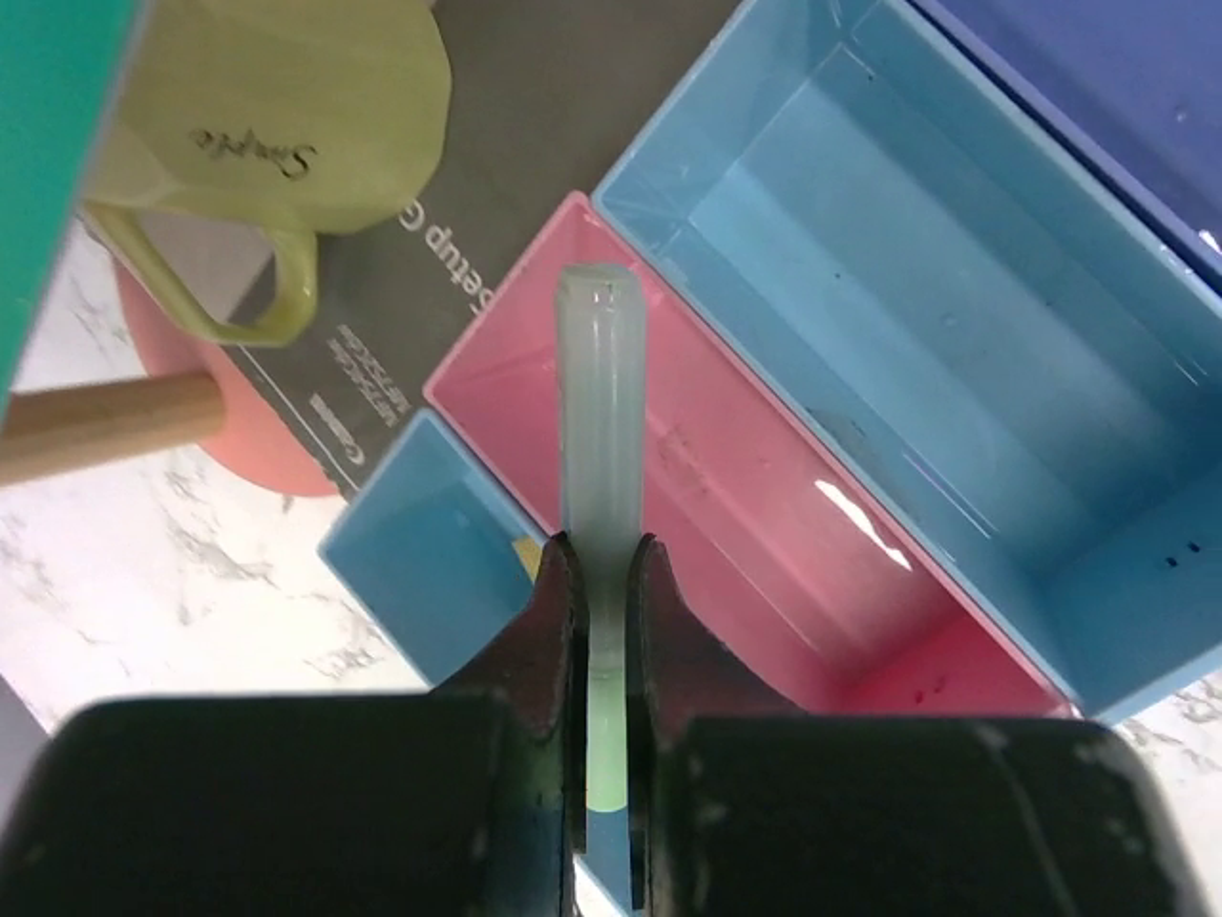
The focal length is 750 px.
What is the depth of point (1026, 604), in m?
0.188
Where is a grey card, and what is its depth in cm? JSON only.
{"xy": [382, 318], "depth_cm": 25.5}
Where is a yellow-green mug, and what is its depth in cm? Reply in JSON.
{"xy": [287, 113], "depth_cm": 17.9}
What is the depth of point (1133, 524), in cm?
21.0
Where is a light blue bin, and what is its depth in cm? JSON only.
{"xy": [426, 556], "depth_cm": 27.1}
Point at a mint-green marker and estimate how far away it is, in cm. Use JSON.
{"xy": [604, 392], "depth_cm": 11.3}
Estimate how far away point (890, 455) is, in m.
0.207
